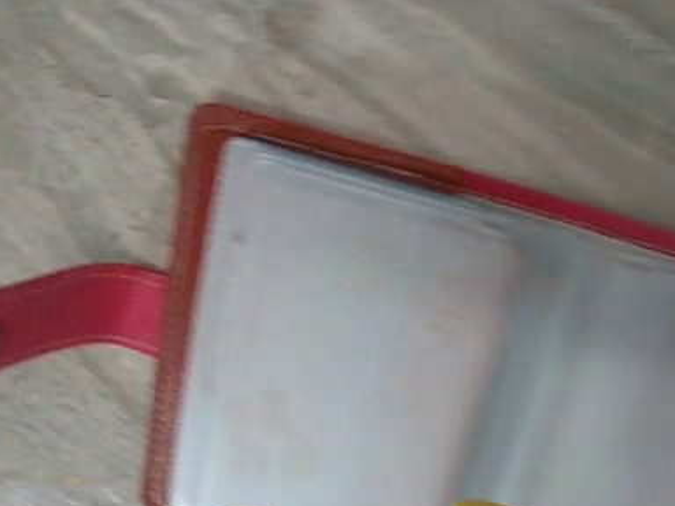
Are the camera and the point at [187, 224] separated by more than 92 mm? yes
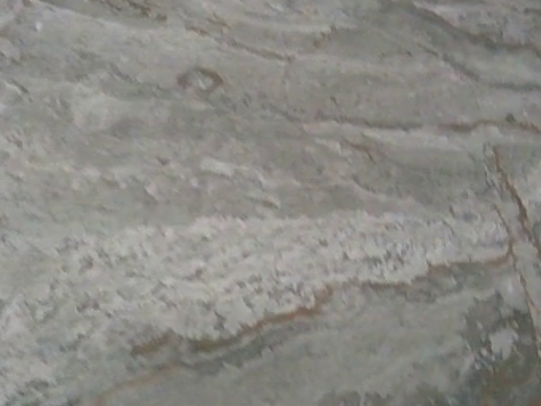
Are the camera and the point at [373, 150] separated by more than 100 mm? yes
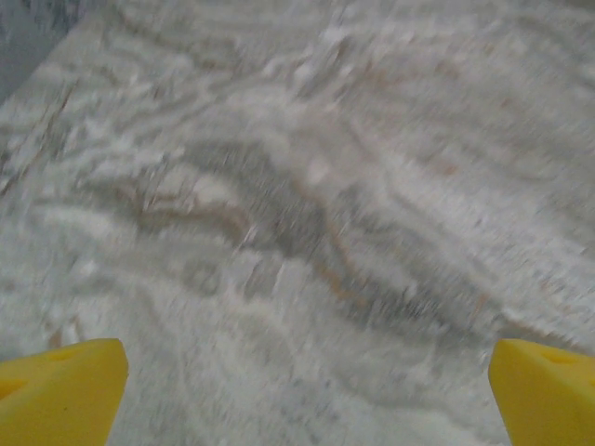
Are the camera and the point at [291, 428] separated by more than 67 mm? yes
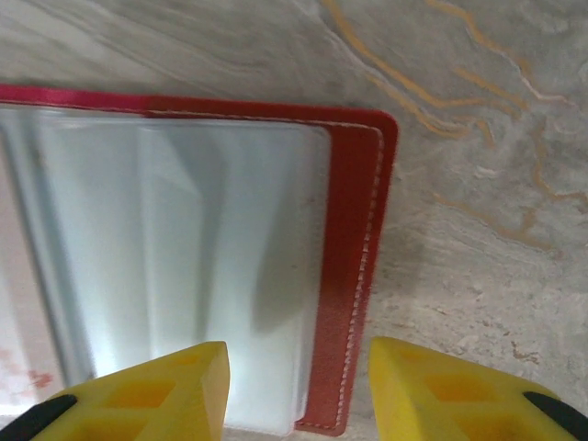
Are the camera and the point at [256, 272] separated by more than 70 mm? yes
